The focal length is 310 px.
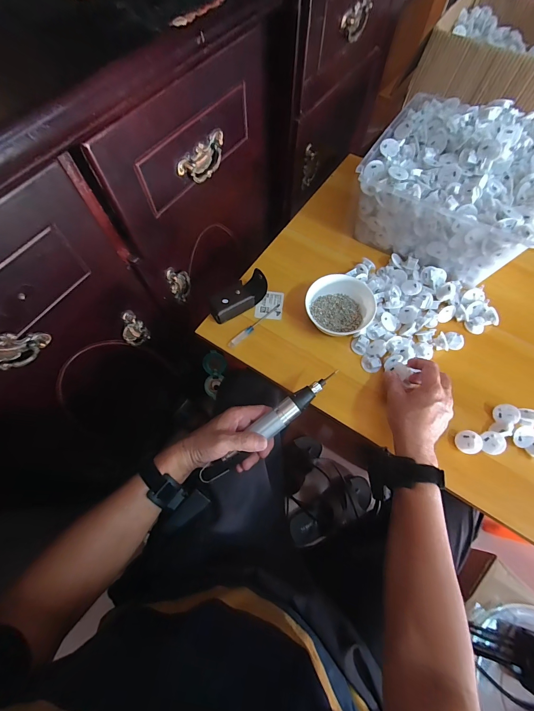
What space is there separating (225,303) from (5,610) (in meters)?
0.446

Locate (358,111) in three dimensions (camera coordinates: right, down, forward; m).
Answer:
(0.199, -0.532, 0.674)

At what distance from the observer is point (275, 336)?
544 mm

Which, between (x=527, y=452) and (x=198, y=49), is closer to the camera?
(x=198, y=49)

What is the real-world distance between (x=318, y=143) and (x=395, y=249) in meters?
0.252

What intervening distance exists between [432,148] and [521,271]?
28.3 centimetres

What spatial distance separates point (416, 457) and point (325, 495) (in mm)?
532

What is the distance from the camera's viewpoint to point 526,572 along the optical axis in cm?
78.6

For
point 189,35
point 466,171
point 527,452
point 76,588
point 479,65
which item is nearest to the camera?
point 189,35

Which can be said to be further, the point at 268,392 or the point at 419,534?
the point at 268,392

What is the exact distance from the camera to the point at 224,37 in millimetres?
335

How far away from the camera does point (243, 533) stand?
0.455m

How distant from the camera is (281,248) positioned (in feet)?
2.026

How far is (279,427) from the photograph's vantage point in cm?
43.5

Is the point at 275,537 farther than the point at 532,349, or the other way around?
the point at 532,349

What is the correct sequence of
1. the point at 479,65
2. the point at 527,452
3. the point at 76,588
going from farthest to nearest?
the point at 479,65 > the point at 527,452 > the point at 76,588

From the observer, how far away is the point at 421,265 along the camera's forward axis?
58.1 centimetres

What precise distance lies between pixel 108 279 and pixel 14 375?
0.161 m

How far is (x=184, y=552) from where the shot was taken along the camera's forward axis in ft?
1.373

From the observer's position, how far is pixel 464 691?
0.270 meters

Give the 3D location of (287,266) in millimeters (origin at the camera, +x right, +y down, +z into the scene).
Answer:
(41, -176, 607)

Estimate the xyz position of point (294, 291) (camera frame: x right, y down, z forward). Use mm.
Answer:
(52, -120, 582)

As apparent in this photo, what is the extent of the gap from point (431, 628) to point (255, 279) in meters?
0.508
